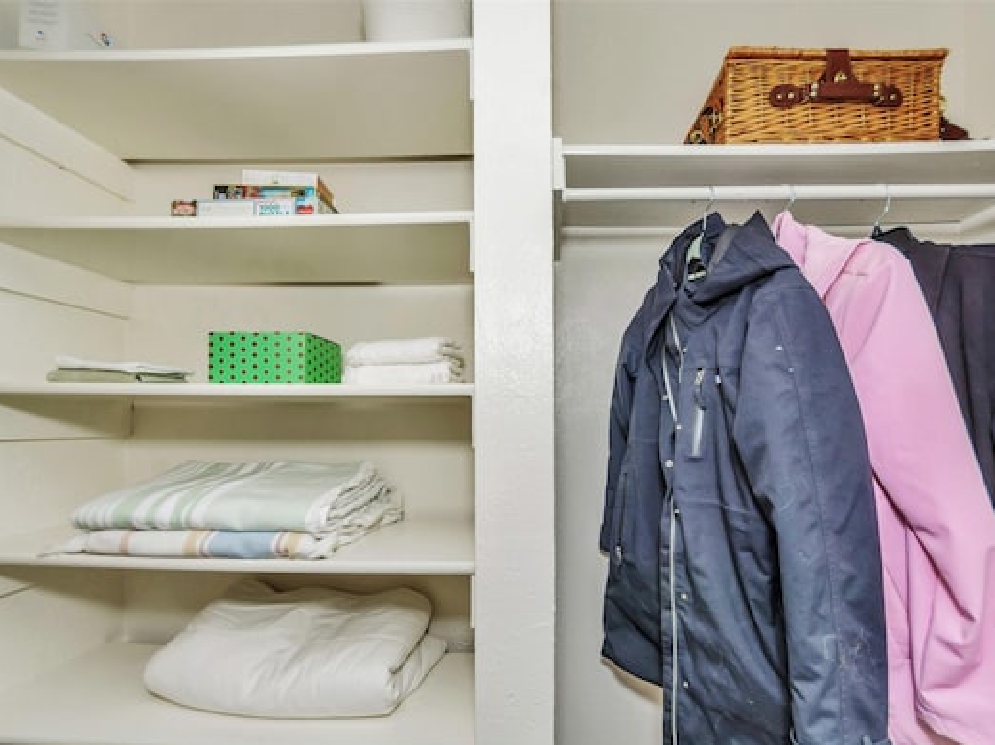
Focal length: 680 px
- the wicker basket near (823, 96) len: 36.0 centimetres.
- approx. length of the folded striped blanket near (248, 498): 49.6 centimetres.
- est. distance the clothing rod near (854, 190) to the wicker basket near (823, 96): 16.7 centimetres.
